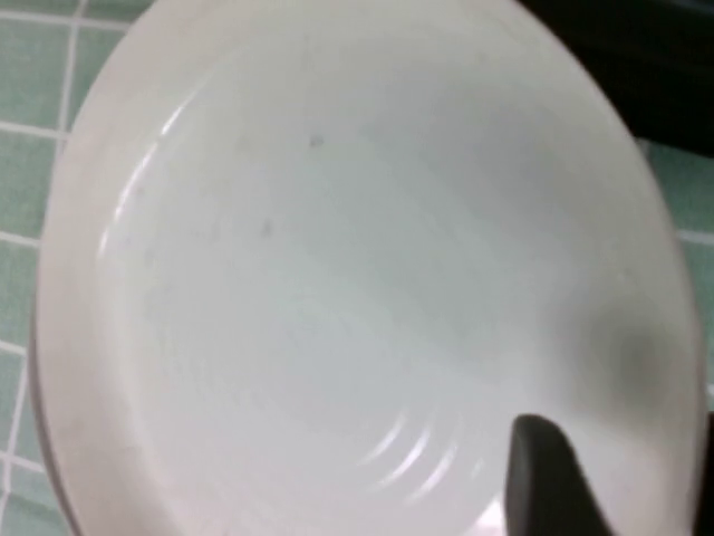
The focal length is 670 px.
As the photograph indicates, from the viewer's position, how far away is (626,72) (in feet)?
0.63

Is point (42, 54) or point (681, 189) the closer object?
point (681, 189)

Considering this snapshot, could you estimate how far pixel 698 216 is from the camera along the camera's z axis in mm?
196

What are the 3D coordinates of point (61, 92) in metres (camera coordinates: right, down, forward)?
(-0.109, -0.070, 0.258)

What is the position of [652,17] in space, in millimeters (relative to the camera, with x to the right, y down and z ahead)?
(84, -72, 189)

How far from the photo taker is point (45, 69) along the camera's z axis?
260 millimetres

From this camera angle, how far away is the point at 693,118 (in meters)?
0.19

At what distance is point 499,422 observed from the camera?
0.511 feet

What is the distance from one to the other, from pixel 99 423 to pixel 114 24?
0.474 ft

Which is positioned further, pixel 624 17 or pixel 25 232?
pixel 25 232

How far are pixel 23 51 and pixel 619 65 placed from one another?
8.48 inches

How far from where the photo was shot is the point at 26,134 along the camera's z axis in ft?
0.86

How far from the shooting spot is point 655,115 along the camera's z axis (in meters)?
0.19

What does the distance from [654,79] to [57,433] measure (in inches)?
8.58

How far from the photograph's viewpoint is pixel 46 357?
0.774ft

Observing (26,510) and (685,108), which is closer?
(685,108)

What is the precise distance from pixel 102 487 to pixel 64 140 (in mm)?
129

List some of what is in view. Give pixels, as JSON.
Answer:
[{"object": "plate", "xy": [335, 278]}]
